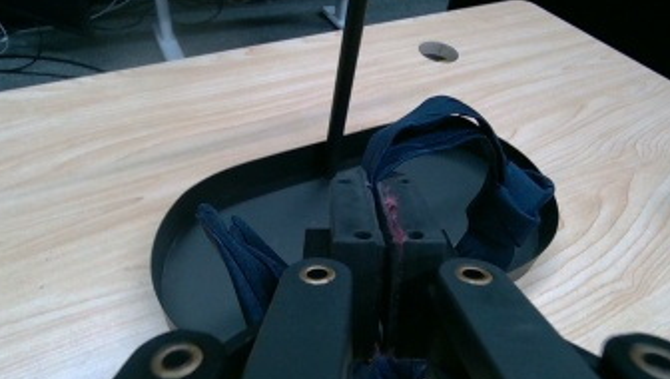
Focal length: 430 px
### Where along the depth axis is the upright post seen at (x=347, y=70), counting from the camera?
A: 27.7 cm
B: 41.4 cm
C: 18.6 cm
A: 27.7 cm

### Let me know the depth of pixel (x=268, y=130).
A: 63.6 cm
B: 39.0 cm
B: 39.0 cm

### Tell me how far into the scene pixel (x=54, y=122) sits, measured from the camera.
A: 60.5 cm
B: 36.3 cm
B: 36.3 cm

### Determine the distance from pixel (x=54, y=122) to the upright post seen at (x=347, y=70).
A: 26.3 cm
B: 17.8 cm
A: 26.3 cm

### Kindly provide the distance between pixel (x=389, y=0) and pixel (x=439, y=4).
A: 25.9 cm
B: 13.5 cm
A: 25.9 cm

